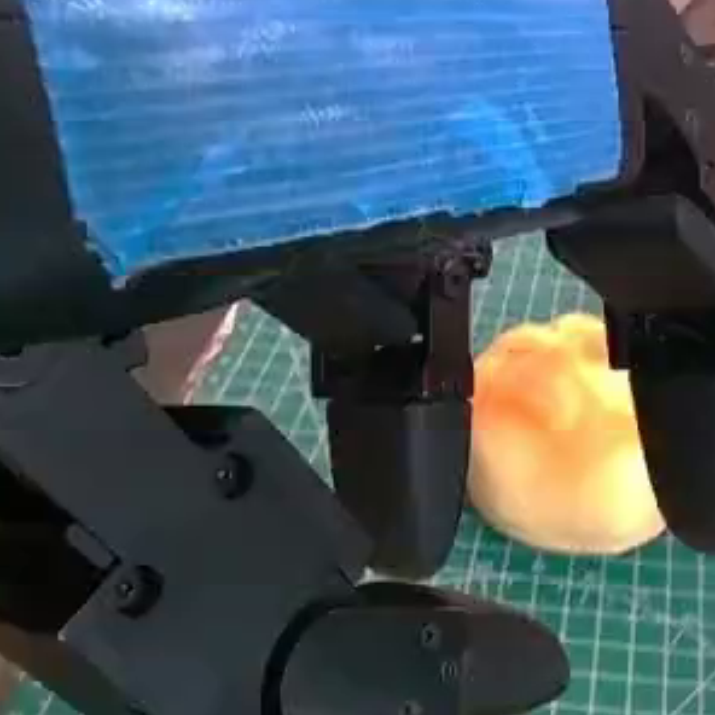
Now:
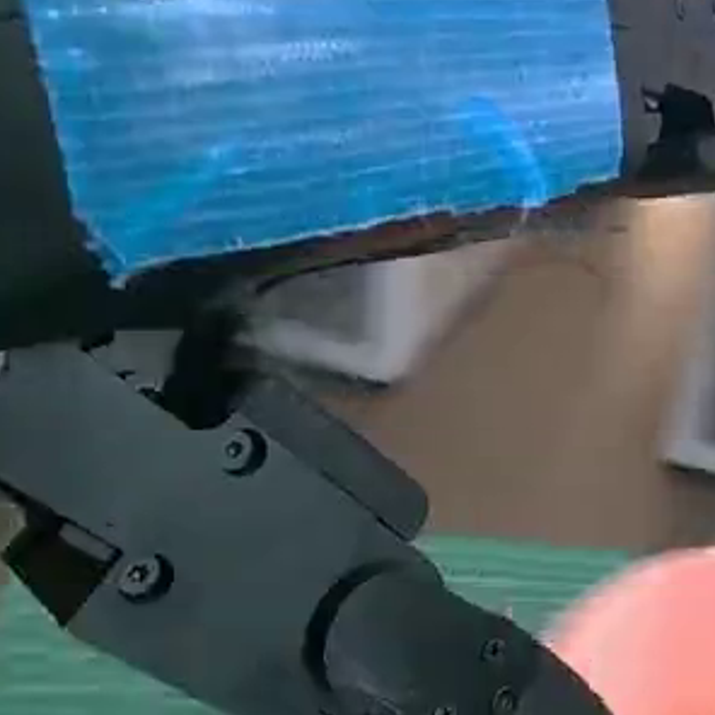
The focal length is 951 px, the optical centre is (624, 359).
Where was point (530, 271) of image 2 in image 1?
[710, 21]
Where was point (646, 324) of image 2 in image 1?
out of view
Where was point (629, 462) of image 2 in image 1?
out of view
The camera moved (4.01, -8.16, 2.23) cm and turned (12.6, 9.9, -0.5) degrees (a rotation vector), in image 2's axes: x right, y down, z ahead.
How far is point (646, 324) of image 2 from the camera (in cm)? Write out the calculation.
In image 1: out of view, so can't triangulate
Estimated depth ~ 230.0 cm
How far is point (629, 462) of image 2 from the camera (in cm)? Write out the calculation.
In image 1: out of view, so can't triangulate
Estimated depth ~ 175.1 cm
